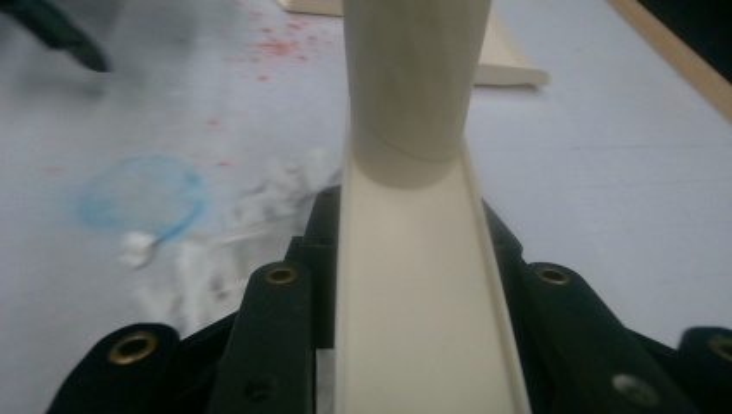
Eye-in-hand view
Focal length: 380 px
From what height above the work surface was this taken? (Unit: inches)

5.7 inches

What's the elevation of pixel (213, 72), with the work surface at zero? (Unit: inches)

0.0 inches

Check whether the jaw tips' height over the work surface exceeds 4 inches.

No

